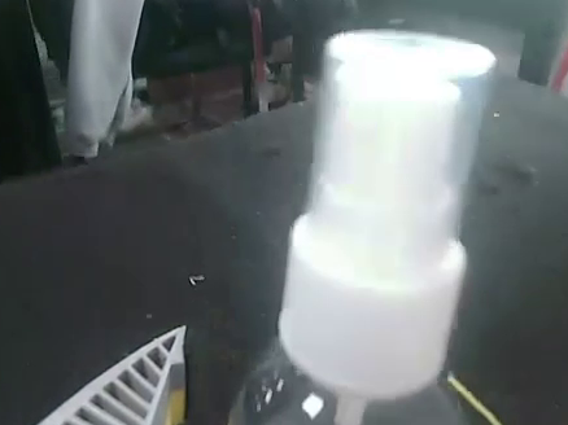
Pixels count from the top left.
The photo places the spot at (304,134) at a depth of 39.2cm.
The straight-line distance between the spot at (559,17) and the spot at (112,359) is 234.8cm.
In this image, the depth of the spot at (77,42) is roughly 158.3cm.
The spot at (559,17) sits 218.7cm from the camera.
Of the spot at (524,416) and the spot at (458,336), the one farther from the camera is the spot at (458,336).
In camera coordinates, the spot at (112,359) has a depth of 21.9cm.
